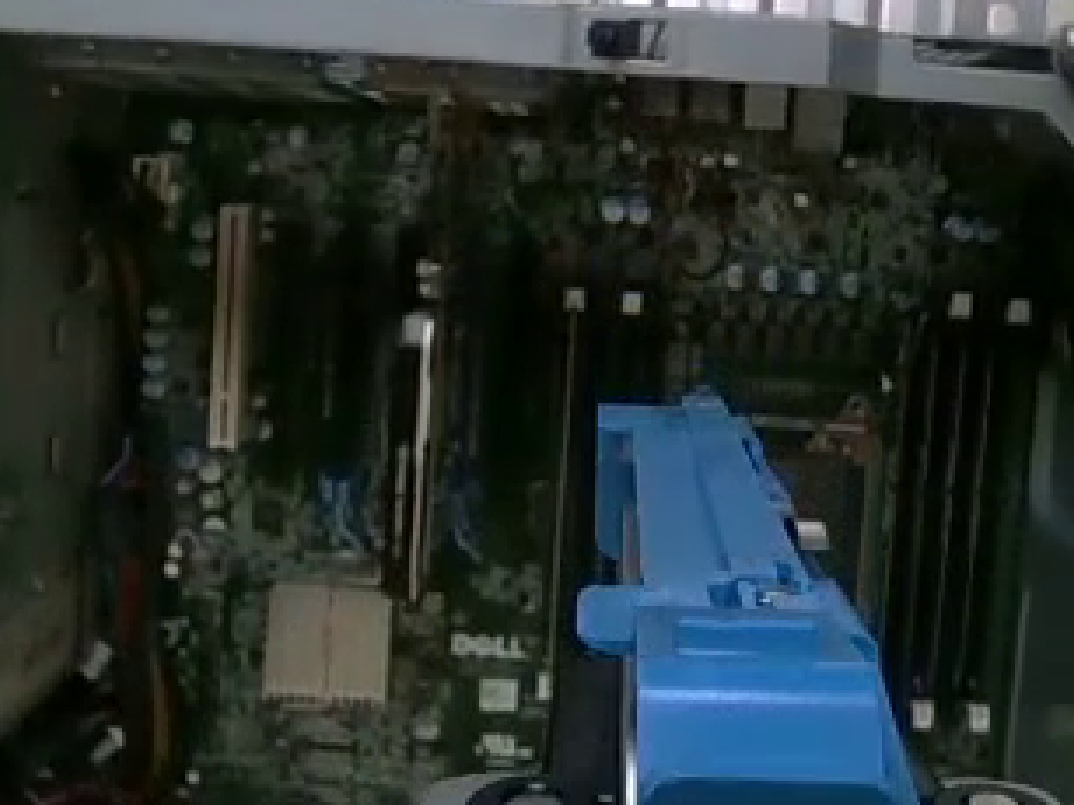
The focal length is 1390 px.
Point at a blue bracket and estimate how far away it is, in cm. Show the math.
Location: (774, 750)
Edge pixels: (638, 764), (893, 719)
Size in the image = sqrt((893 - 638)^2 + (764 - 719)^2) = 259 px
Physical size ≈ 2.1 cm
Depth = focal length * physical size / size in the image = 1390 * 2.1 / 259 = 11.3 cm
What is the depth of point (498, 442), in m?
0.504
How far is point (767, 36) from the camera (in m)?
0.343
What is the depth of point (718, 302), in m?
0.501
